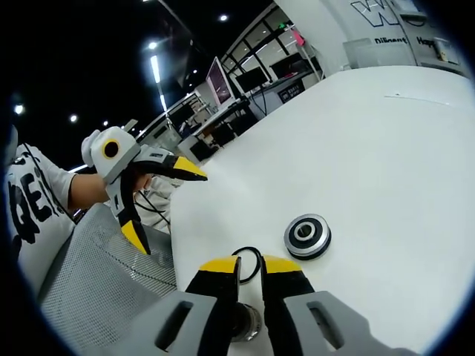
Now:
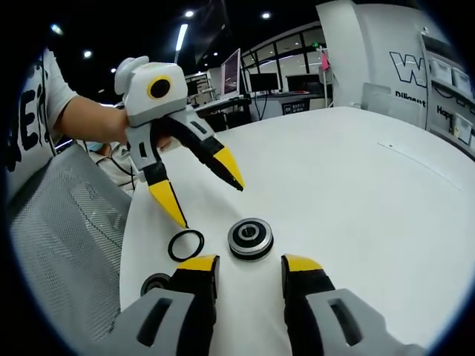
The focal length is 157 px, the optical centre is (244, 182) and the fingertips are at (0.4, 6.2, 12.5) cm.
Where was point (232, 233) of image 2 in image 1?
[288, 237]
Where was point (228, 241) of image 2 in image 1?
[286, 246]
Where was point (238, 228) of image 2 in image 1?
[293, 229]
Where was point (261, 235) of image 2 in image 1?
[318, 231]
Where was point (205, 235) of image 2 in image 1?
[260, 247]
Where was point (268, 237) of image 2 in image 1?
[325, 231]
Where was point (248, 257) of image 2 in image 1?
[311, 256]
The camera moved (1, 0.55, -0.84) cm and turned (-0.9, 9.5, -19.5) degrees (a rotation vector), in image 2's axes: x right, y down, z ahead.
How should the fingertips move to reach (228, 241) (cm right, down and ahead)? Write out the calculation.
Match in image 1: (286, 246)
Lens distortion: small
Corrected for the turn = (286, 246) rotated by (0.9, -9.5, 19.5) degrees = (237, 248)
Shift in x = 237 - 228 = 9 px, too small to triangulate
Estimated depth: about 13.9 cm
Right of the camera: about -1.5 cm
Down from the camera: about 5.5 cm
From the fingertips = (right, down, depth) - fingertips = (-1.5, 5.5, 13.9) - (0.4, 6.2, 12.5) = (-1.9, -0.7, 1.4) cm
Would the fingertips close on that exact spot? maybe
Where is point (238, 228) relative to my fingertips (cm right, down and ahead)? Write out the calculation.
Match in image 1: (293, 229)
Lens distortion: small
Corrected for the turn = (293, 229) rotated by (0.9, -9.5, 19.5) degrees = (249, 234)
Shift in x = 249 - 238 = 11 px
Pixels from centre = 249 - 244 = 5 px
Depth = (focal length * move right - pixels from centre * move ahead) / shift = (157 * 1 - 5 * (-0.84)) / 11 = (157 - (-4.2)) / 11 = 161.2 / 11 = 14.7 cm
Right of the camera = (x - centre x) * depth / focal length = (238 - 244) * 14.7 / 157 = -0.6 cm
Down from the camera = (y - centre y) * depth / focal length = (228 - 182) * 14.7 / 157 = 4.3 cm
From the fingertips = (right, down, depth) - fingertips = (-0.6, 4.3, 14.7) - (0.4, 6.2, 12.5) = (-1.0, -1.9, 2.2) cm
Would the fingertips close on that exact spot? no
